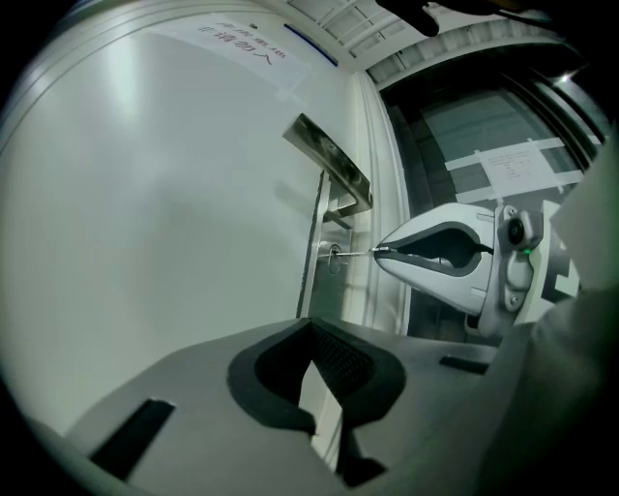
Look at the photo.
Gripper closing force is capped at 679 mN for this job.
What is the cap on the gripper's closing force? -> 679 mN
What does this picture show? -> A robotic gripper holds a thin metal item up to the lock below a metal handle on a pale door, while another gripper's jaws show in the foreground.
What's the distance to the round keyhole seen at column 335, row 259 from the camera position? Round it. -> 0.19 m
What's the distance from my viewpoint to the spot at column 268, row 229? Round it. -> 0.14 m
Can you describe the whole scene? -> A wide-angle view shows a large pale door with a metal lever handle and a lock, with a white and dark gripper reaching toward the lock from the right. Another gripper's jaws fill the bottom of the view, holding something pale and flat. Paper signs are stuck on the door and on a dark panel in the background.
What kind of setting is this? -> Indoors, at a pale door
